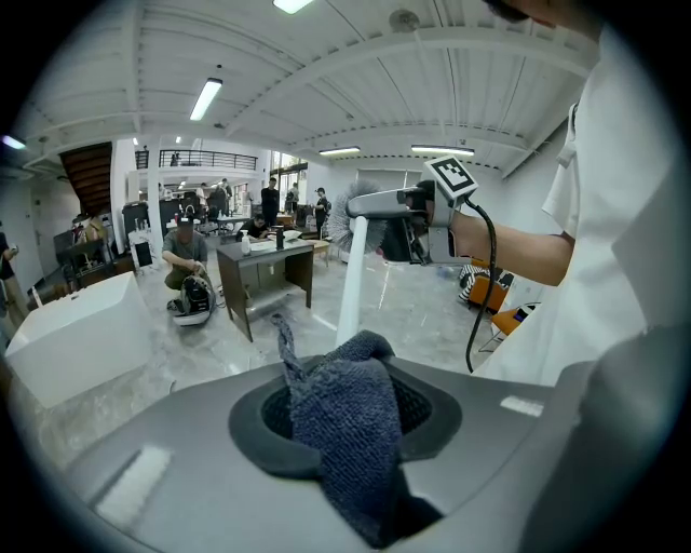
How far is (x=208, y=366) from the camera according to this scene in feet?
2.980

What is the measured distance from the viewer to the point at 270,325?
1.482m

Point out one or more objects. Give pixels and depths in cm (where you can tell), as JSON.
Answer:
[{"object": "cloth", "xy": [352, 416]}, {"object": "dark desk", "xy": [263, 269], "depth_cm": 161.6}, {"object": "white handle", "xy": [352, 275]}]

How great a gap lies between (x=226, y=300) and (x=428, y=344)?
2.049 meters

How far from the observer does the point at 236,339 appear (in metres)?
1.230

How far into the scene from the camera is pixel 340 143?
357.8 centimetres

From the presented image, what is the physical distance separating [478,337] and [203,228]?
18.617ft

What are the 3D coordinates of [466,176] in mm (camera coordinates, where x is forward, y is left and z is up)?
(183, -177, 143)

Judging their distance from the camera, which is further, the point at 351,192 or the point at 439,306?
the point at 439,306

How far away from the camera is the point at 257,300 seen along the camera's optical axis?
1490mm

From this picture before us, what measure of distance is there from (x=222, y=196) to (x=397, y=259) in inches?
199.86

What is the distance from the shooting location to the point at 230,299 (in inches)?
49.57

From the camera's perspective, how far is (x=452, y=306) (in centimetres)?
223.1

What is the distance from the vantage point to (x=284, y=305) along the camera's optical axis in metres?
1.816

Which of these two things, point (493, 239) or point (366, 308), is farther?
point (366, 308)

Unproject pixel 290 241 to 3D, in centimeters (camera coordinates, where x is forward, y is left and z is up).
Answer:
(154.1, 53.8, 32.7)

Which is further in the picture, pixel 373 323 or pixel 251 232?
pixel 251 232

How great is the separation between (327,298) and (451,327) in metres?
1.613
